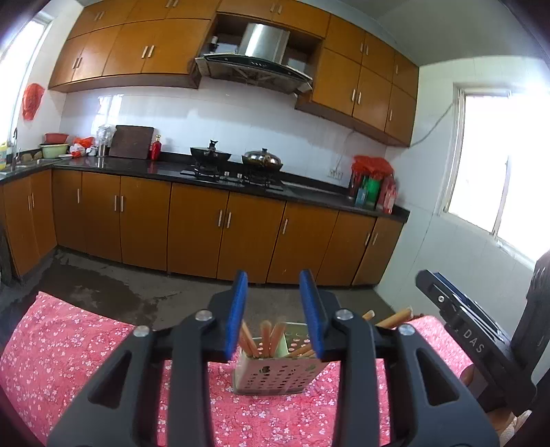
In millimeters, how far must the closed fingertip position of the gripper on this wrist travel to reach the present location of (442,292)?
149

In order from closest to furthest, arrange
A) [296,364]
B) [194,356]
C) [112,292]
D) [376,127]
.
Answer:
[194,356] → [296,364] → [112,292] → [376,127]

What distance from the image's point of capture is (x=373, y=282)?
6.213 feet

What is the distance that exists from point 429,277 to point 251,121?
1849 mm

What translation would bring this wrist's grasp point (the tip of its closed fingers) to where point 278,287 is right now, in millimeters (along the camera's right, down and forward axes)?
(41, 489, 1573)

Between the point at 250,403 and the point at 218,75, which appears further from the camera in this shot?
the point at 218,75

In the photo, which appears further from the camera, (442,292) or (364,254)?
(364,254)

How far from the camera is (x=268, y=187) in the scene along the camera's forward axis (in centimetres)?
146.8

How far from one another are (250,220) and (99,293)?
1.204 m

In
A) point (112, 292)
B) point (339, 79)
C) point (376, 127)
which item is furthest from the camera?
point (376, 127)

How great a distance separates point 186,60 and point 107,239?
1438 mm

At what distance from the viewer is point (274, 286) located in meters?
1.701

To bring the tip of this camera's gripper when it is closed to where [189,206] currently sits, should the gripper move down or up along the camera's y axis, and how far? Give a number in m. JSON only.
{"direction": "up", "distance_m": 0.151}

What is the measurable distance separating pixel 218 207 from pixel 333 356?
1.324 meters

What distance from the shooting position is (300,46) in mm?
1417

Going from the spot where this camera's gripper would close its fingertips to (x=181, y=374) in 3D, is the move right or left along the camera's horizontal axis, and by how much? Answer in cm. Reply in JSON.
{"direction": "left", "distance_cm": 3.0}

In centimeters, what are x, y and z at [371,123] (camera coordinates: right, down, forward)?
(84.5, -87.3, 154.0)

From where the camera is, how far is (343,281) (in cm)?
178.9

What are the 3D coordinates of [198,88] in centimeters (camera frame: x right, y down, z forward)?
(-65.9, -119.6, 149.5)

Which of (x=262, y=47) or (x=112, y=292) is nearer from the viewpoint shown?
(x=112, y=292)

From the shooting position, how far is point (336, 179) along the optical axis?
2044 mm

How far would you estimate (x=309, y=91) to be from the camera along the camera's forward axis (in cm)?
142.1

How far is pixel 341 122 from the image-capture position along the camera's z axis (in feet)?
5.782

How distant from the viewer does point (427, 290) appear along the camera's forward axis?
0.491ft

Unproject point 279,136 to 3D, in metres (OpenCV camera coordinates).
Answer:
(0.056, -0.796, 1.794)

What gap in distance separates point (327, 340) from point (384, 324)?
0.178m

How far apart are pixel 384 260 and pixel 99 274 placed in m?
2.466
